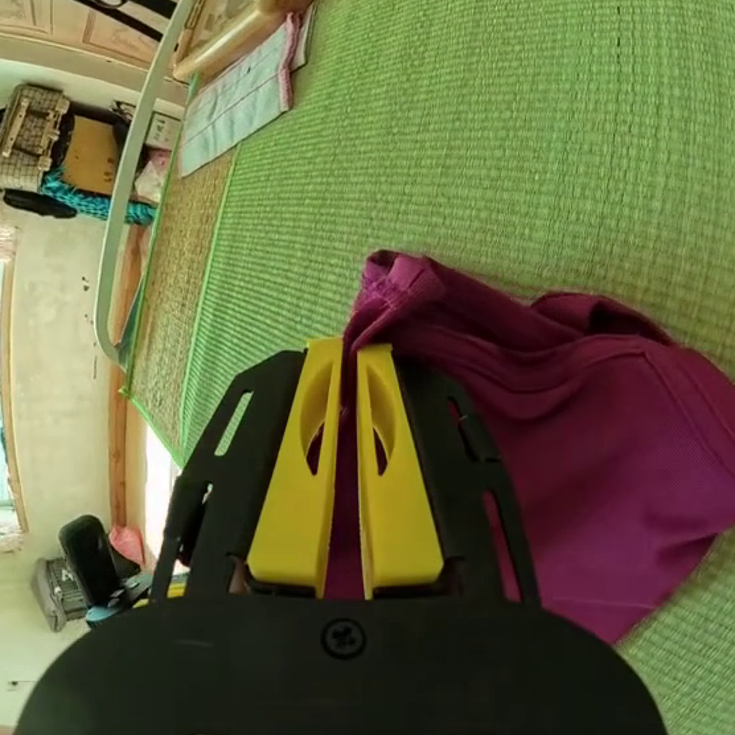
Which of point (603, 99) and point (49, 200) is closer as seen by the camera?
point (603, 99)

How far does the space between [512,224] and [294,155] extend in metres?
0.265

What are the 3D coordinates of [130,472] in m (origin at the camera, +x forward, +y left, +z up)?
(2.843, 2.111, -0.968)

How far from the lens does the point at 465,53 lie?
8.76 inches

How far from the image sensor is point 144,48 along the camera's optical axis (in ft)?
3.010

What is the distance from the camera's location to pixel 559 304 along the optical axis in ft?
0.574

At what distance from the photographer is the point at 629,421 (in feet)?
0.504

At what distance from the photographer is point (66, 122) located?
48.04 inches

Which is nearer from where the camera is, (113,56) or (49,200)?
(113,56)

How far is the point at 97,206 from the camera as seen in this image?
162.5cm

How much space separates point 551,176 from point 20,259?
9.593ft

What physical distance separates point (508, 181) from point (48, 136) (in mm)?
2089

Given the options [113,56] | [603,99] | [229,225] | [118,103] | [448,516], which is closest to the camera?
[448,516]

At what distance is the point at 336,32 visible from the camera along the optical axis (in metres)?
0.316

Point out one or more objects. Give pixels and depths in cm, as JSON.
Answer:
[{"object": "green woven mat", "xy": [566, 93], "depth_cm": 18.1}]

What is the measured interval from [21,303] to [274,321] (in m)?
2.733

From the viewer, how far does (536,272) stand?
0.683 feet

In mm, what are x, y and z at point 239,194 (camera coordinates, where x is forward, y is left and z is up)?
(429, 164, 222)
